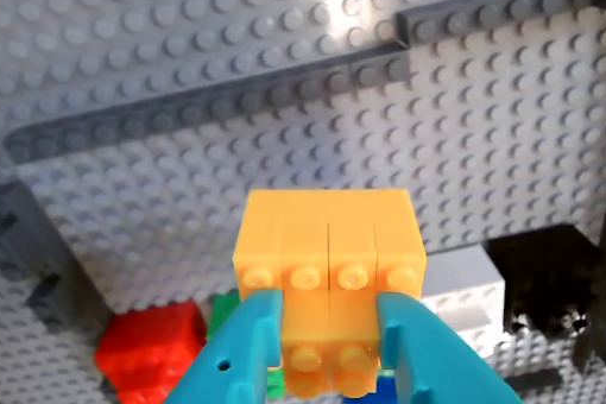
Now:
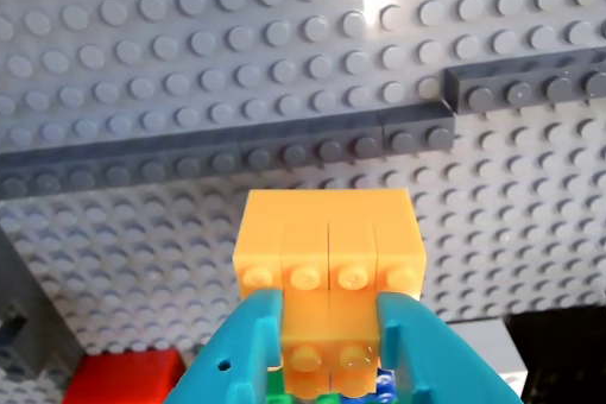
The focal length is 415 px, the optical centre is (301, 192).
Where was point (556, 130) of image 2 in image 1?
[498, 58]
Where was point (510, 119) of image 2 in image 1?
[457, 52]
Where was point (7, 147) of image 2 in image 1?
[37, 117]
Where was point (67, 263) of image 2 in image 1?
[92, 223]
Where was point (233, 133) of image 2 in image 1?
[226, 87]
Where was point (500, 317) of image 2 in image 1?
[479, 243]
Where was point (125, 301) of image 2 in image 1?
[145, 257]
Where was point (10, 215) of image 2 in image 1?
[40, 181]
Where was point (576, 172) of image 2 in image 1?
[522, 96]
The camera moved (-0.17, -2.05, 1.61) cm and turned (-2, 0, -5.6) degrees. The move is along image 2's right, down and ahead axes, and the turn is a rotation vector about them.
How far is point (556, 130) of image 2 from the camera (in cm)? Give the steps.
Same point in image 1: (498, 58)
Lens distortion: small
With the camera's turn undone = (498, 58) rotated by (2, 0, 5.6) degrees = (513, 62)
Disparity in y = 62 - 130 = -68 px
Pixels from centre = 62 - 192 = -130 px
Depth = (focal length * move down - pixels from centre * move ahead) / disparity = (415 * (-2.05) - (-130) * 1.61) / (-68) = (-850.75 - (-209.3)) / (-68) = -641.45 / (-68) = 9.4 cm
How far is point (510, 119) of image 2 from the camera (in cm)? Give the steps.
Same point in image 1: (457, 52)
Lens distortion: small
With the camera's turn undone = (457, 52) rotated by (2, 0, 5.6) degrees = (473, 52)
Disparity in y = 52 - 119 = -67 px
Pixels from centre = 52 - 192 = -140 px
Depth = (focal length * move down - pixels from centre * move ahead) / disparity = (415 * (-2.05) - (-140) * 1.61) / (-67) = (-850.75 - (-225.4)) / (-67) = -625.35 / (-67) = 9.3 cm
